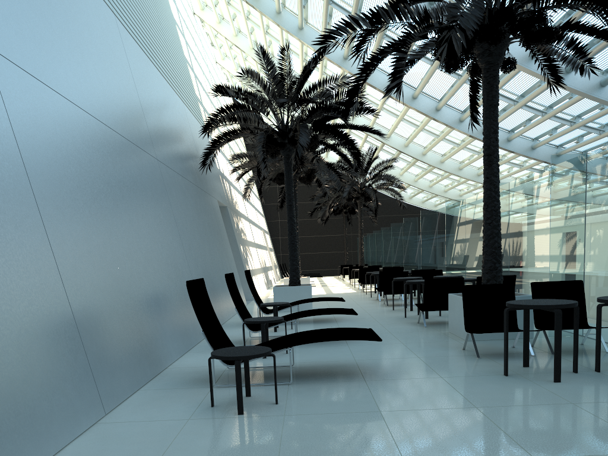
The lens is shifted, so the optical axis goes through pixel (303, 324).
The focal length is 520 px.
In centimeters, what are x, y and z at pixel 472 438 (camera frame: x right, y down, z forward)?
(120, 81, 369)

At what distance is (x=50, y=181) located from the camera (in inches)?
189

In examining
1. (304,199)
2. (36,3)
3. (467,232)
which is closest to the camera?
(36,3)

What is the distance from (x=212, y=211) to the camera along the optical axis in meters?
14.1

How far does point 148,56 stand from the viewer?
10964mm

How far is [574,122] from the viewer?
636 inches

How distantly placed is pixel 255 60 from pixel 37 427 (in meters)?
24.8

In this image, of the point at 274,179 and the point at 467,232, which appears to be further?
the point at 274,179

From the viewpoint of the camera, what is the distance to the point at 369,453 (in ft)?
11.5

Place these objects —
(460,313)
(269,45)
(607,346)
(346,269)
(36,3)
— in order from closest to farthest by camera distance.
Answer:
(36,3), (607,346), (460,313), (269,45), (346,269)

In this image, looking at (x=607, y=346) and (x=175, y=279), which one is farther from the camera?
(x=175, y=279)

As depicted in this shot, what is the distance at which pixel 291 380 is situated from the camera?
217 inches

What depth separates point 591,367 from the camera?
569 cm

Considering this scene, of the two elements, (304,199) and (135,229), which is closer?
(135,229)

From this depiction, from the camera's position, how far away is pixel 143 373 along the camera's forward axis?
5.85m

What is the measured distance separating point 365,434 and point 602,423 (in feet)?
5.84

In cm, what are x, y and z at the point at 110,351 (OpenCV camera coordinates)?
(-192, 27, 514)

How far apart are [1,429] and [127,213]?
419cm

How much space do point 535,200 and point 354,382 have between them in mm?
5734

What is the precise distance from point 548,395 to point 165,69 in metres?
11.9

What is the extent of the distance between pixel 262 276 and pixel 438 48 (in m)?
16.6

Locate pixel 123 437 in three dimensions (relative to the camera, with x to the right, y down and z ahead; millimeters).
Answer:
(-1408, 888, 4046)

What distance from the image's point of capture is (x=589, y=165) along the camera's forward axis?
7324mm
